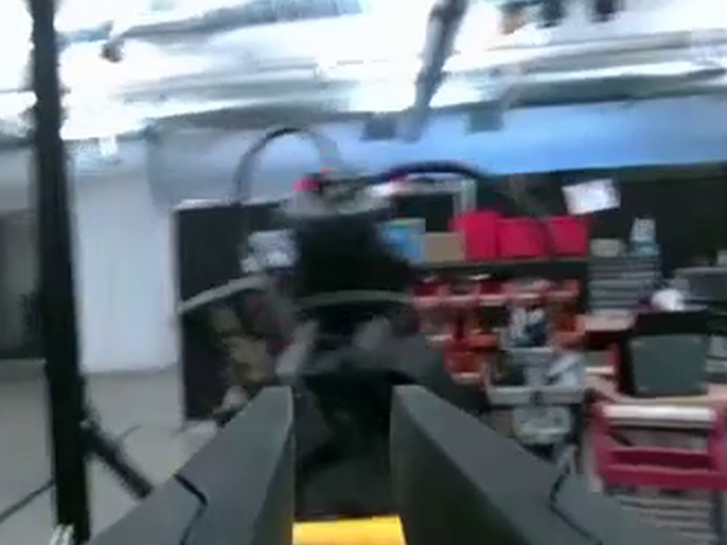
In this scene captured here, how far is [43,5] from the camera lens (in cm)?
78.2

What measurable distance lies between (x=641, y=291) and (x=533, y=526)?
4635mm

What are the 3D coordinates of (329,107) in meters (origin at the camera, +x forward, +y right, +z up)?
(4.869, -0.248, 1.109)

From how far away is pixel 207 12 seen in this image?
395.9cm

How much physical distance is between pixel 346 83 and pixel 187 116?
116.7cm

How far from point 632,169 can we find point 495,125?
890 millimetres

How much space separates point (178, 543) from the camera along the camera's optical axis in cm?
5.8

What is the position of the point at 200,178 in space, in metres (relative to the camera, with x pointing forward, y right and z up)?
(5.038, -1.173, 0.672)

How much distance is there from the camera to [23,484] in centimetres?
356.0

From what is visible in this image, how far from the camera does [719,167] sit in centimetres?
463.9

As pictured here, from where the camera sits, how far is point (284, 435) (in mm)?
86

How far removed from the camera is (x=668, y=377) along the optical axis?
2.315 m

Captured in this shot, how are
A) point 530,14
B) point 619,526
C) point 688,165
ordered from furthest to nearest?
point 688,165 → point 530,14 → point 619,526

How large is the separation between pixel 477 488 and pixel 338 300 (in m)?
0.342

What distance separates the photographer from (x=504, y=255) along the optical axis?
238.0 centimetres

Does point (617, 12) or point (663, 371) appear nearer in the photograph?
point (663, 371)

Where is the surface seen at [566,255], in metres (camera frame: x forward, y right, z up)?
(2.358, 0.626, 0.050)

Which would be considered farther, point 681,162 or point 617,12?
point 681,162

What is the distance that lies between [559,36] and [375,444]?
4562mm

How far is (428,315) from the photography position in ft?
7.910

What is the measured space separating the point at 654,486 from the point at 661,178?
4297 mm

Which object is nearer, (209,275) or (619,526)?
(619,526)

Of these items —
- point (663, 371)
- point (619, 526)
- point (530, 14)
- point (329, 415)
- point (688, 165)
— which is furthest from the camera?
point (688, 165)
